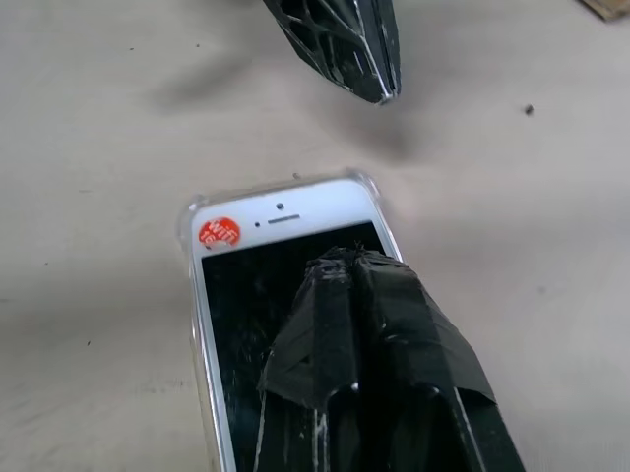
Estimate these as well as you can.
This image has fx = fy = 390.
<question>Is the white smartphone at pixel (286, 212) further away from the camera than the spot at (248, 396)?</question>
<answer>Yes.</answer>
